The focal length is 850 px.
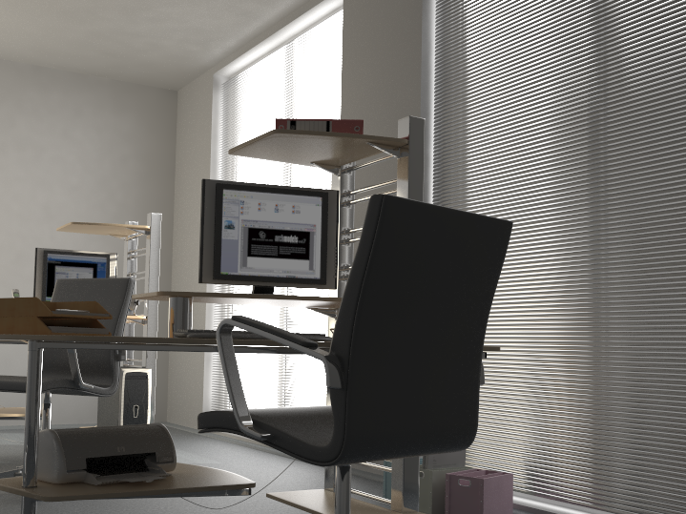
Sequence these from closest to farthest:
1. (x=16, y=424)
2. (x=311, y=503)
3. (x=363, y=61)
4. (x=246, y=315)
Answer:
(x=311, y=503)
(x=363, y=61)
(x=246, y=315)
(x=16, y=424)

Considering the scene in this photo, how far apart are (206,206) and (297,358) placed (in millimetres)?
2676

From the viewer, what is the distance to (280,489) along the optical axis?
4.17m

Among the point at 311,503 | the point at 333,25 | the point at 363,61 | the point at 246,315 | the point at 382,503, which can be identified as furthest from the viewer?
the point at 246,315

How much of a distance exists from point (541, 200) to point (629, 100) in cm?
58

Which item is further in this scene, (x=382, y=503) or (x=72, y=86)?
(x=72, y=86)

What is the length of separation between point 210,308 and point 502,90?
3.48 meters

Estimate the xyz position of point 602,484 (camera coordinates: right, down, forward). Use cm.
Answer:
(104, 91, 338)

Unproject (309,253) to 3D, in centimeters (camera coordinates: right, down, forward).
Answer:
(-12, -1, 313)

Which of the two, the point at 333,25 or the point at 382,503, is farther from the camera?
the point at 333,25

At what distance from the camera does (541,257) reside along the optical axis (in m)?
3.78

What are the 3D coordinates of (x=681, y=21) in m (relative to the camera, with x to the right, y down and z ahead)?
(1.27, -0.88, 3.27)

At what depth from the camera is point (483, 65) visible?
13.8ft

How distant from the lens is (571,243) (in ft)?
11.9

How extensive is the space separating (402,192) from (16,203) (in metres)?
4.69

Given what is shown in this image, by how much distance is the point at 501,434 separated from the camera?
12.8 ft

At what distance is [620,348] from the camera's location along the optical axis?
3371 millimetres

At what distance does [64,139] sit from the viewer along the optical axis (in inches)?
278

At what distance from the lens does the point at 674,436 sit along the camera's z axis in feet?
10.3

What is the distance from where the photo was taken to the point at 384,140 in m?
3.06

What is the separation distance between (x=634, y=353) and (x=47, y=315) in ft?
7.17

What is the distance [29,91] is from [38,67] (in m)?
0.22
